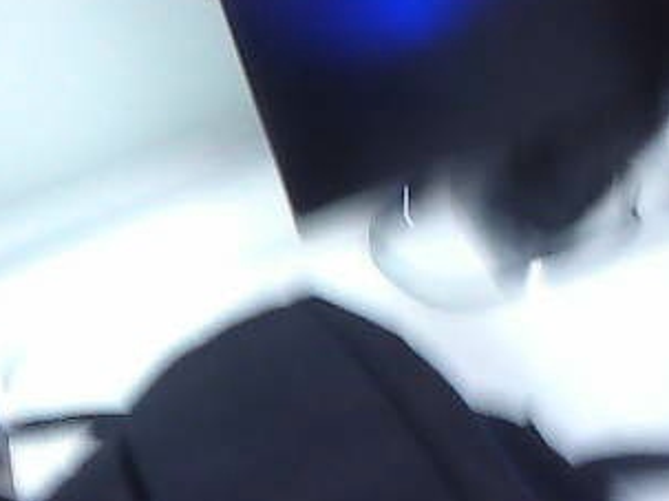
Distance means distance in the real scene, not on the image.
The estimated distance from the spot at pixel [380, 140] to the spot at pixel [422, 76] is forty-eight millimetres.
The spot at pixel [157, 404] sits five hundred two millimetres from the camera.
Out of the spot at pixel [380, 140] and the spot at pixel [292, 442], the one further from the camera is the spot at pixel [380, 140].
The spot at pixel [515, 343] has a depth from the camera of six hundred fifty-eight millimetres.
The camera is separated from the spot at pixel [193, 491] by four hundred fifty-four millimetres.
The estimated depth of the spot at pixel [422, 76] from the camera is six hundred twenty-two millimetres.
